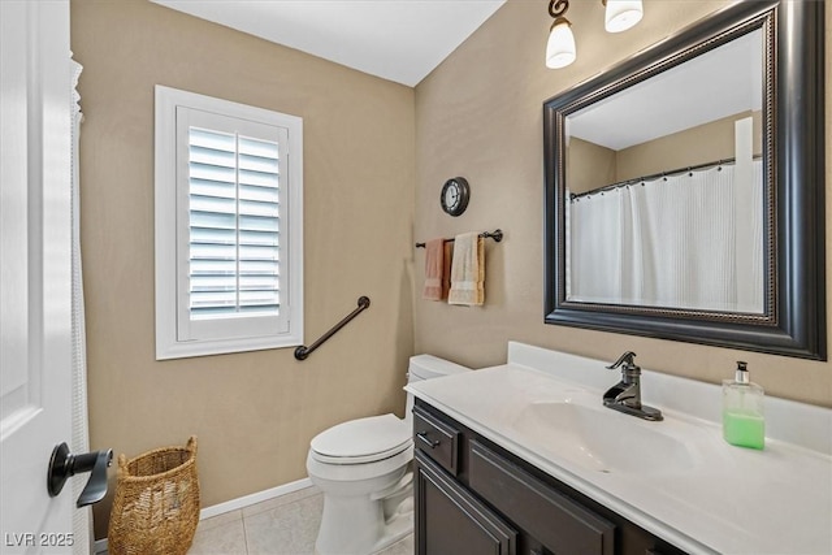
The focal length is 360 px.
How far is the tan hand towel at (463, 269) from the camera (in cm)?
177.4
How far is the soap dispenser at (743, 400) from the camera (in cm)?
81.9
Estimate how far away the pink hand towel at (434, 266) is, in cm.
199.1
